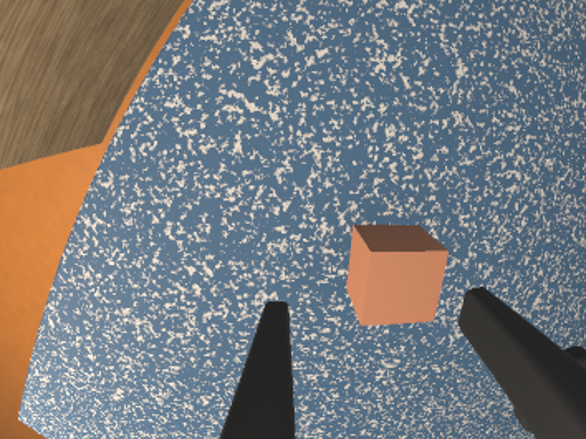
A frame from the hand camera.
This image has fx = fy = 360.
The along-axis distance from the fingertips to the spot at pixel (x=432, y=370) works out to 4 inches.
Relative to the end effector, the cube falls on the right.
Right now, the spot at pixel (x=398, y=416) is 8 inches from the gripper tips.
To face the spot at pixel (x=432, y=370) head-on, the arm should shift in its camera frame down.
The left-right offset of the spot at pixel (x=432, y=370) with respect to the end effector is 3 inches right.
